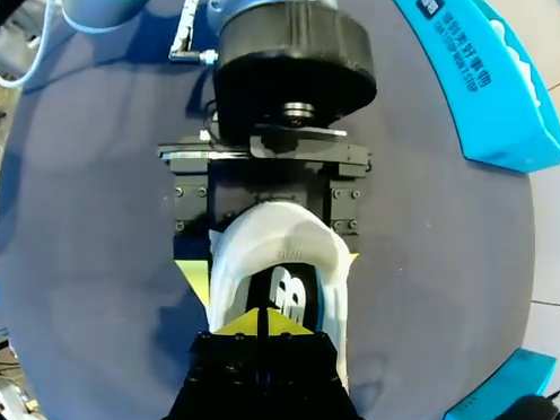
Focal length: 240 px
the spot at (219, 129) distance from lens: 0.13 metres
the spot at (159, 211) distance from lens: 0.18 metres
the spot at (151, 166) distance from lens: 0.18 metres
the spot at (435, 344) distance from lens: 0.21 metres
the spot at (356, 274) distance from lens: 0.20 metres
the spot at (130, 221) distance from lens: 0.17 metres
